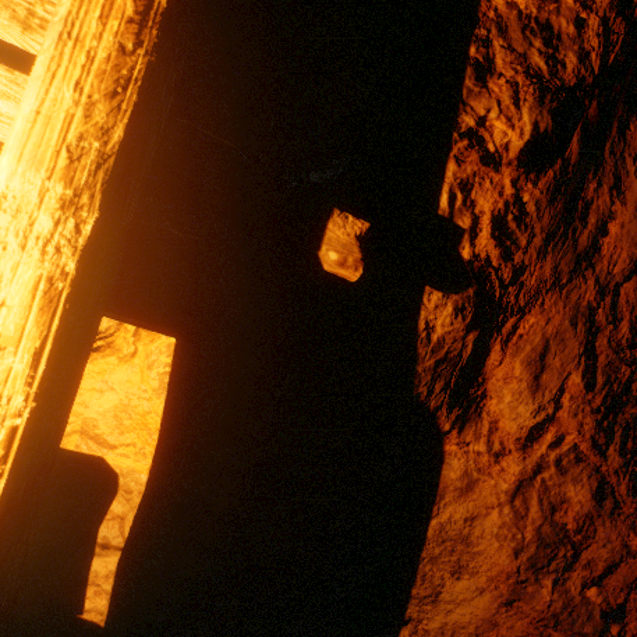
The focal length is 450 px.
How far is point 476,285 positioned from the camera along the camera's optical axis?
1.71 metres

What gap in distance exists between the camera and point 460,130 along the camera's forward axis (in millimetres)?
1600

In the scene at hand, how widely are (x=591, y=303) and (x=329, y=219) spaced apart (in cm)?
149

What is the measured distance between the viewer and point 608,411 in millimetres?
2173

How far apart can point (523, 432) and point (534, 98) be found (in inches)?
55.1

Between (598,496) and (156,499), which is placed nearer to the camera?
(156,499)

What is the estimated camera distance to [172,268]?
42.5 inches

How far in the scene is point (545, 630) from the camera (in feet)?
6.70

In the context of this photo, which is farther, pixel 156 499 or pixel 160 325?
pixel 156 499

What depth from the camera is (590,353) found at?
2111 mm

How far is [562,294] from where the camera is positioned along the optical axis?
1993 mm

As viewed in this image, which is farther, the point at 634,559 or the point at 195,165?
the point at 634,559

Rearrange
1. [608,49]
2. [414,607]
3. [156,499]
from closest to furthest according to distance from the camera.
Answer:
[156,499] < [608,49] < [414,607]

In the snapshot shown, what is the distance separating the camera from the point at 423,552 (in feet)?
6.79

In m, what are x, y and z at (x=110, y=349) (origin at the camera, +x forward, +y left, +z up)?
(1.55, 0.73, -0.11)

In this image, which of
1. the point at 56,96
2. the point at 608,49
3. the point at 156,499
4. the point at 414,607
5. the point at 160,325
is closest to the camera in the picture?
the point at 56,96

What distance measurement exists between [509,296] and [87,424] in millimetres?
1699

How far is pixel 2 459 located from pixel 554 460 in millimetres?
2207

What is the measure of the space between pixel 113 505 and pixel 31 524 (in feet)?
2.62

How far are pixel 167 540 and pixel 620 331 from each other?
7.21ft

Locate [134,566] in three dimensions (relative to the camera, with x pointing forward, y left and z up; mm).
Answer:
(1563, 685, -925)

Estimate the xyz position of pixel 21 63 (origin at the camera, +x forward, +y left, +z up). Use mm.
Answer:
(1231, 789, 669)

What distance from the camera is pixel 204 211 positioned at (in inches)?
44.1
